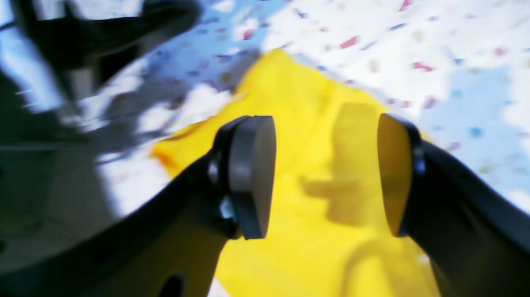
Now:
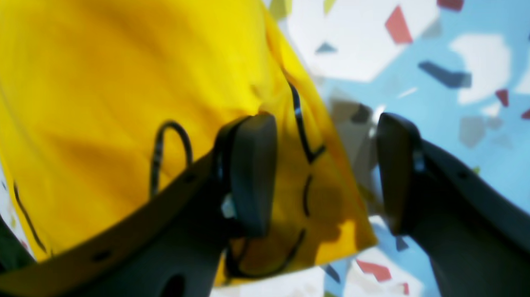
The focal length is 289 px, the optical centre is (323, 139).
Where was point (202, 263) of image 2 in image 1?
on the gripper
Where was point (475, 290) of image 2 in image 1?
on the gripper
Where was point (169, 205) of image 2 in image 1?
on the gripper
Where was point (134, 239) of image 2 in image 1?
on the gripper
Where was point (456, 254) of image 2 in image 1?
on the gripper
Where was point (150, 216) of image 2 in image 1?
on the gripper
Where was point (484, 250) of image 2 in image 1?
on the gripper
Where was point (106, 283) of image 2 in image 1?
on the gripper
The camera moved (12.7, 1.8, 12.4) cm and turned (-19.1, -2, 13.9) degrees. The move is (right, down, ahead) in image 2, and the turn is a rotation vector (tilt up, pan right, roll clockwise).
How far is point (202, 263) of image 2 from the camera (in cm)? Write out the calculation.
In image 1: it moves with the camera, so can't triangulate
Depth ≈ 7.8 cm
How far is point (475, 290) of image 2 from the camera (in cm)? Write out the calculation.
In image 1: it moves with the camera, so can't triangulate
Depth ≈ 6.6 cm
